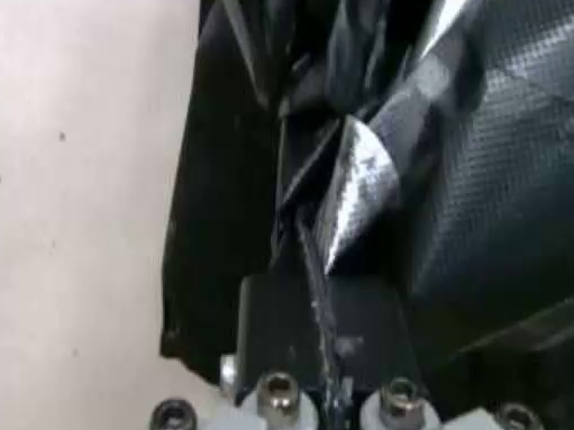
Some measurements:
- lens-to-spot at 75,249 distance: 398 mm.
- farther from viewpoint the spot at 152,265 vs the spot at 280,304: The spot at 152,265.
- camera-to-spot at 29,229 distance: 407 mm.
